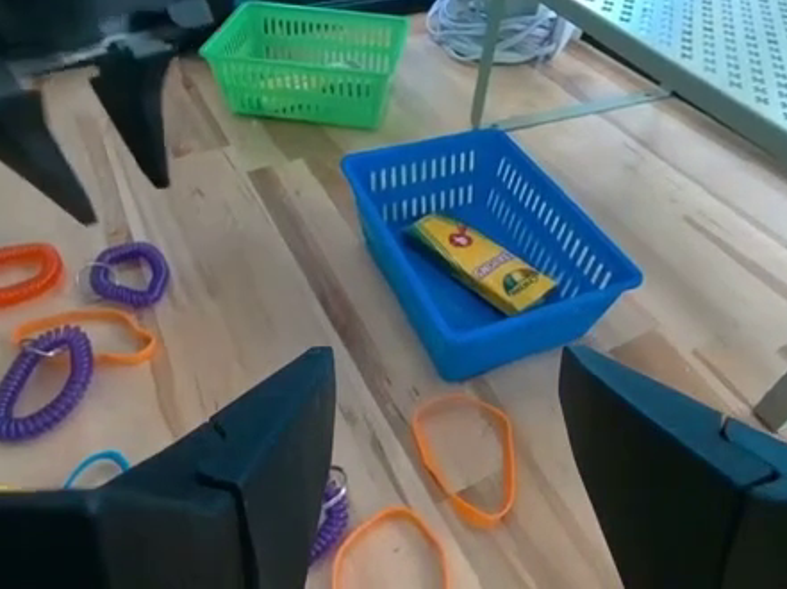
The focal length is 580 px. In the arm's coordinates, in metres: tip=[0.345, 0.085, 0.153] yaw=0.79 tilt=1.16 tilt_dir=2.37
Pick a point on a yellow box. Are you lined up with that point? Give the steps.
Yellow box: at (486, 266)
Where the gripper would land if lowered vertically: below the image
Error right in the image ≈ 0.036 m
Error up in the image ≈ 0.184 m
Image right, in the arm's axes = (cos(yaw), sin(yaw)) = (cos(0.79), sin(0.79)) = (0.704, 0.710)
Image up, in the arm's axes = (-sin(yaw), cos(yaw)) = (-0.710, 0.704)
Move = error right × image right + error up × image up = 0.036 × (0.704, 0.710) + 0.184 × (-0.710, 0.704) = (-0.105, 0.155) m
Goal = tip + move = (0.345, 0.085) + (-0.105, 0.155) = (0.240, 0.240) m
Length of the move = √((-0.105)² + 0.155²) = 0.187 m
Lined up (within 0.02 m)? 0.187 ≥ 0.02, so no
